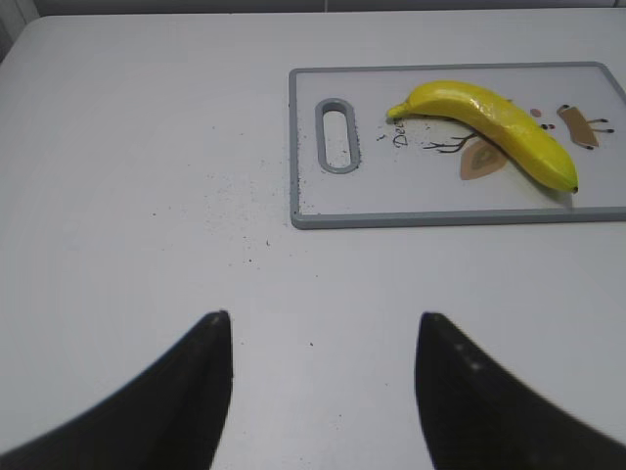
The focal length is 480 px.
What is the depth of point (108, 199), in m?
0.45
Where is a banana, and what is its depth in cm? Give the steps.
Location: (468, 103)
Edge pixels: (412, 92), (572, 161)
Apparent span = sqrt((572 - 412)^2 + (161 - 92)^2) = 174 px
Real span: about 16.0 cm
Depth = focal length * real span / apparent span = 480 * 16.0 / 174 = 44.1 cm
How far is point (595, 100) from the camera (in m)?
0.51
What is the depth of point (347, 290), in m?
0.38
